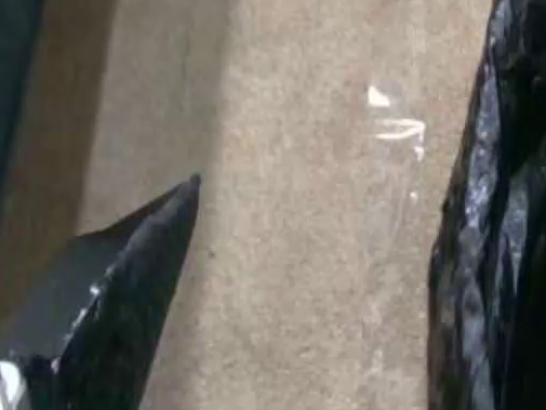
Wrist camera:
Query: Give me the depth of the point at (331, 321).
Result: ~15.7 inches
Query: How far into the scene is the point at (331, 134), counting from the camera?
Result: ~17.4 inches
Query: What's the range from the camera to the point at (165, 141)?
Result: ~19.7 inches
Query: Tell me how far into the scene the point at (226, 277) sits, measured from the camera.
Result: ~17.4 inches
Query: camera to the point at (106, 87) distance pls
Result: ~21.3 inches
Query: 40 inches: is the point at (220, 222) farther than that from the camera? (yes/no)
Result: no
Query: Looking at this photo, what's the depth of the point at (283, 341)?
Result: ~16.1 inches
